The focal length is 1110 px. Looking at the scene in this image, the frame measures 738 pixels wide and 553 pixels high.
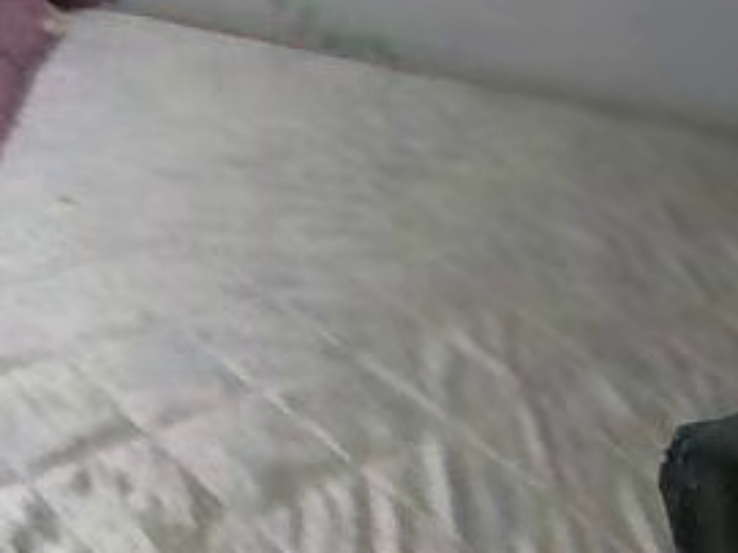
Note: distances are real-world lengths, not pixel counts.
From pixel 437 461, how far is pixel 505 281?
26.8 cm

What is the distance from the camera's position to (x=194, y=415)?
0.697m

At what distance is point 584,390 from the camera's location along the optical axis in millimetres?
841

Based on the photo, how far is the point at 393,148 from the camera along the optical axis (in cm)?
114.1

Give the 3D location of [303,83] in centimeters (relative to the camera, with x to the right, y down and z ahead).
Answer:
(-7.4, -20.8, 123.7)

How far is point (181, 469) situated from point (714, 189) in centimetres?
78.4

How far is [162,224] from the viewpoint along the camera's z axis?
892mm

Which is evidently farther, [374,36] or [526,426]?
[374,36]

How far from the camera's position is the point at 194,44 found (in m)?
1.255

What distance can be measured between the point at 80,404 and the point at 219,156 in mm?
399

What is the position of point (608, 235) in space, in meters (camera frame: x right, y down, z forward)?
(0.219, -0.035, 1.083)

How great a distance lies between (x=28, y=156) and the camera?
0.936 m

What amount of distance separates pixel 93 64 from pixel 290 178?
10.83 inches

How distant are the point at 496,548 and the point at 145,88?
2.133 ft

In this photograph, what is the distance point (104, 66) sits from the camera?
3.751ft

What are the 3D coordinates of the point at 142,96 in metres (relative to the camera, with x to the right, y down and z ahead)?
(-0.224, -0.176, 1.099)

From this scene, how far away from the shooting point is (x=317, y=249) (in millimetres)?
923

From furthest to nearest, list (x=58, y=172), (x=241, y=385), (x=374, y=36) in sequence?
(x=374, y=36) → (x=58, y=172) → (x=241, y=385)

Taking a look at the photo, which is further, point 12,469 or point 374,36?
point 374,36

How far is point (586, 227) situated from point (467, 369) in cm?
31.4

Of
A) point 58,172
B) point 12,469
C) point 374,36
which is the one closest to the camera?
point 12,469

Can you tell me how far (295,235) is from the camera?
0.932 m
